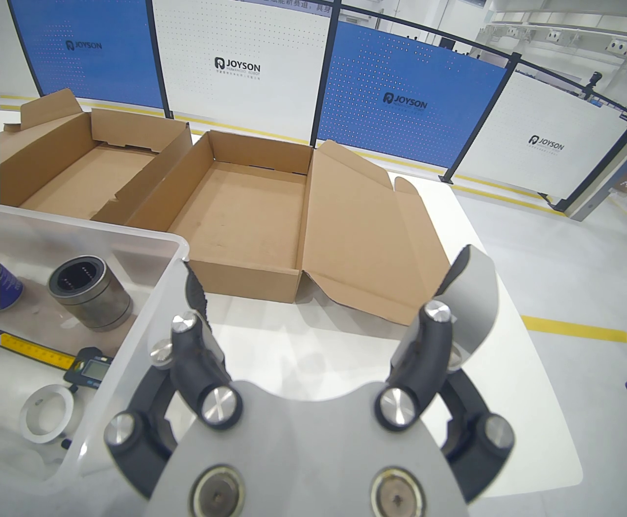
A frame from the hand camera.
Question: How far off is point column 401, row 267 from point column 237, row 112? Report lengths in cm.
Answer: 248.1 centimetres

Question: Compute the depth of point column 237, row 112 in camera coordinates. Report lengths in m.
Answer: 2.251 metres

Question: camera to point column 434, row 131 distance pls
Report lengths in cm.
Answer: 215.5 centimetres

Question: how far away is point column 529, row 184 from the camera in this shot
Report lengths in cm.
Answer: 236.4 centimetres

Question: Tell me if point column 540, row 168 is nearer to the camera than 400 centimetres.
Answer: yes

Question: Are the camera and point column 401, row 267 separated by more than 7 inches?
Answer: yes

